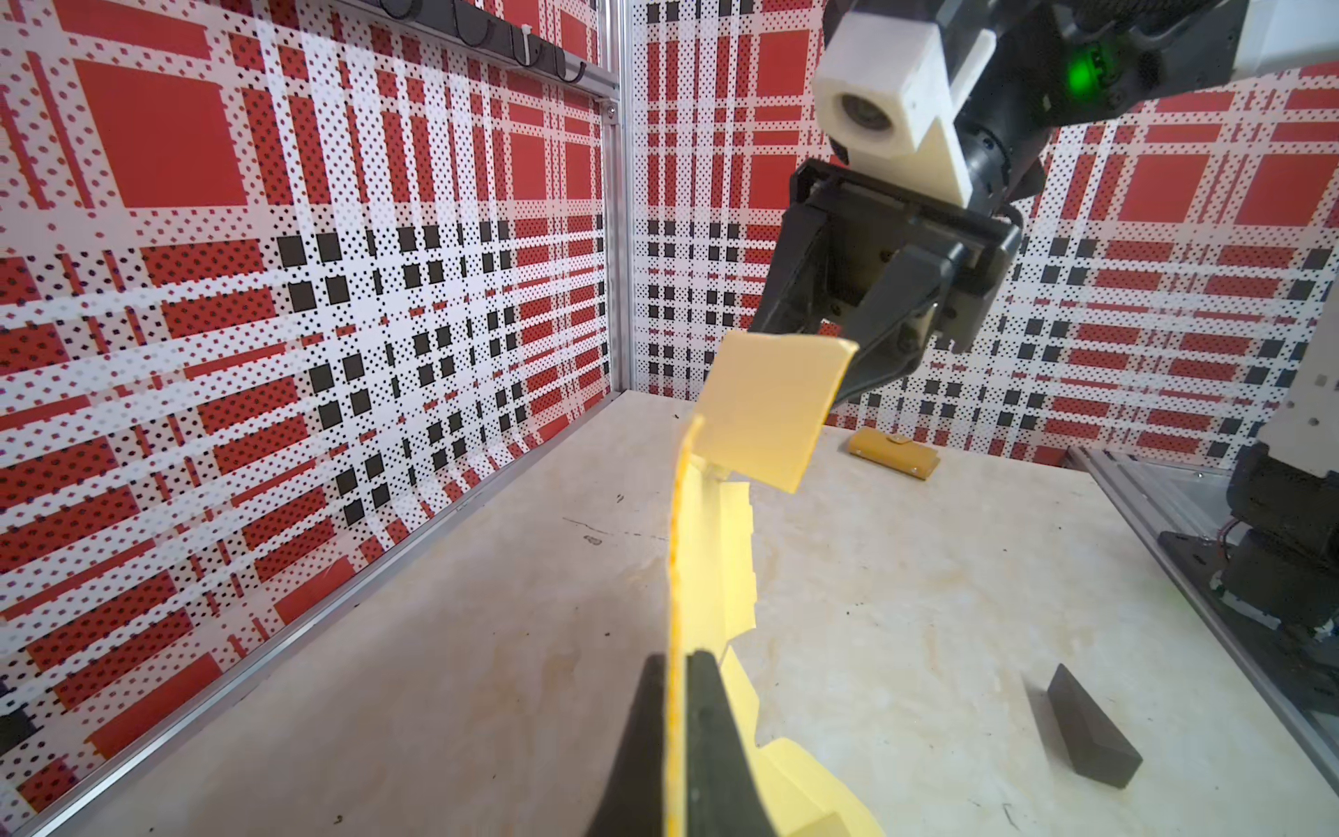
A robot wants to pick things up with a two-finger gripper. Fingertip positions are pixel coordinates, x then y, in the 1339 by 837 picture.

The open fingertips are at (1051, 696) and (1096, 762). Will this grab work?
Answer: No

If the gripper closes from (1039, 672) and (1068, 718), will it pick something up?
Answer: No

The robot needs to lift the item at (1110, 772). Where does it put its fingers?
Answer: [[1037, 670], [1117, 799]]

